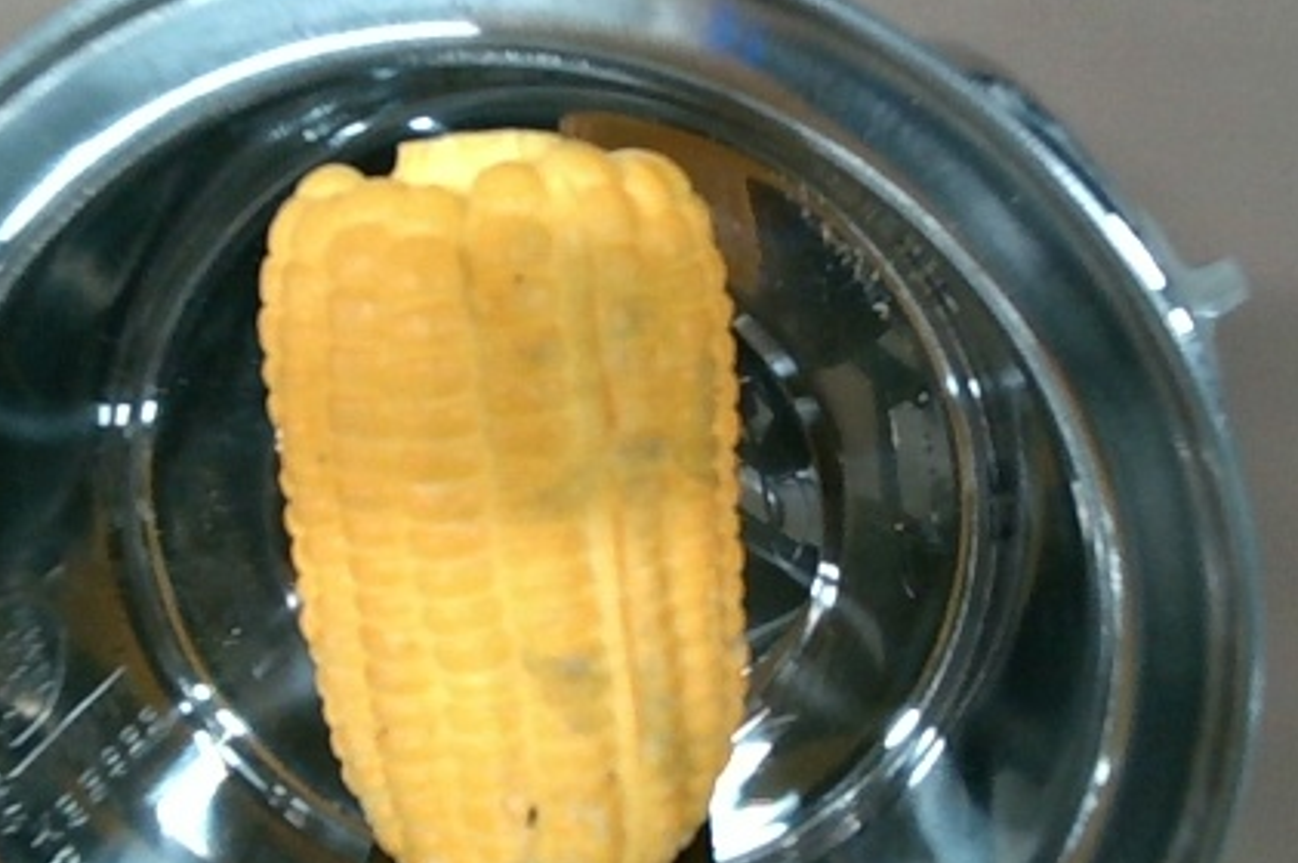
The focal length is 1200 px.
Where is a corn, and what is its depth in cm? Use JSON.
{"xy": [497, 346], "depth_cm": 11.3}
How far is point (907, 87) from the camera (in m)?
0.166
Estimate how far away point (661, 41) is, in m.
0.169
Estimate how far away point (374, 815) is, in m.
0.132
